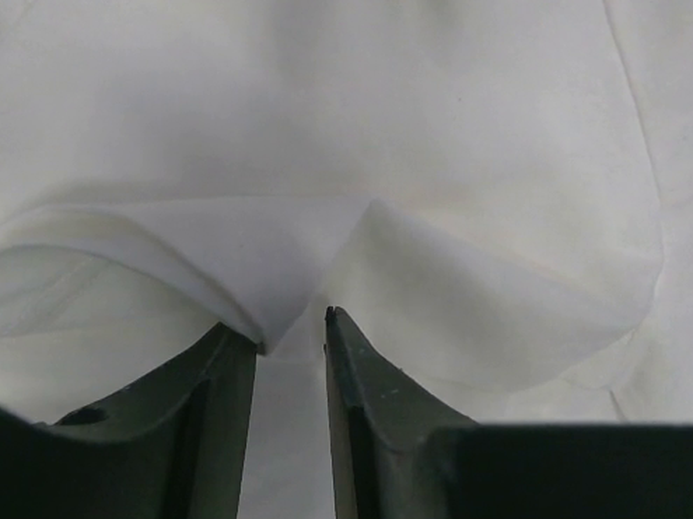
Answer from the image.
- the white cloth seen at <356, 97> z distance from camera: 149 mm
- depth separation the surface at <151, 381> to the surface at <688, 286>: 133 mm
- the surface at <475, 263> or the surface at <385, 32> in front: the surface at <385, 32>
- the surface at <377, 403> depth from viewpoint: 82 mm
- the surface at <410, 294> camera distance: 168 mm
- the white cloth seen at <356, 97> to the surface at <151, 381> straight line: 94 mm
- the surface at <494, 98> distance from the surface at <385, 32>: 41 mm
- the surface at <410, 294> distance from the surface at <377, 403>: 87 mm
